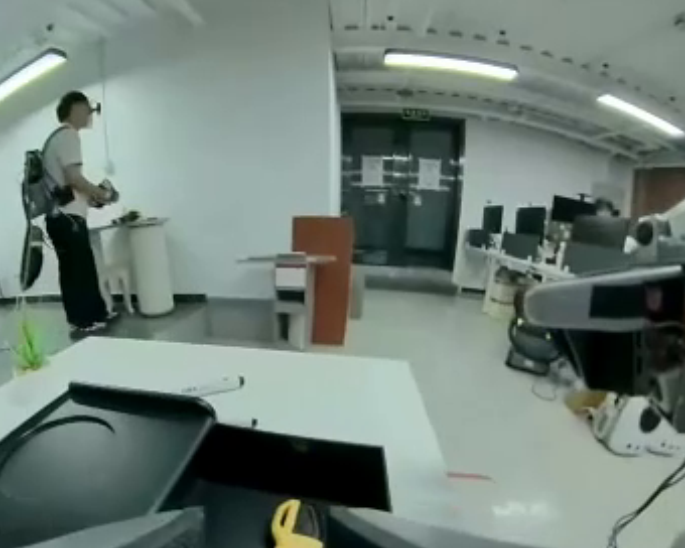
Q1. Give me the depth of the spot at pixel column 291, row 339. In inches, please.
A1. I'd estimate 89.5 in.

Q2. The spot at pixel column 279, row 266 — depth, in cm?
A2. Around 206.5 cm.

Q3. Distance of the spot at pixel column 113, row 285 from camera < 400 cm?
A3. Yes

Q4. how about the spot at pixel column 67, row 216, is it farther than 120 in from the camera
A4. No

